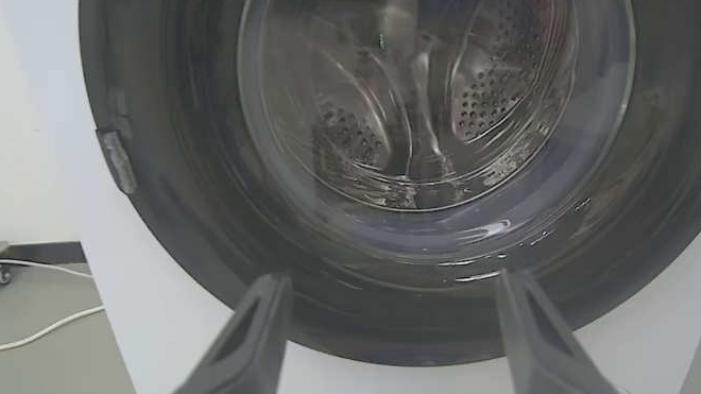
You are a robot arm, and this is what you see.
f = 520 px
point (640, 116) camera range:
39.1 cm
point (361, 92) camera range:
45.2 cm
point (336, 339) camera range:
46.1 cm
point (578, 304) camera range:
43.0 cm
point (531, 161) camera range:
47.3 cm
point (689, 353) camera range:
51.8 cm
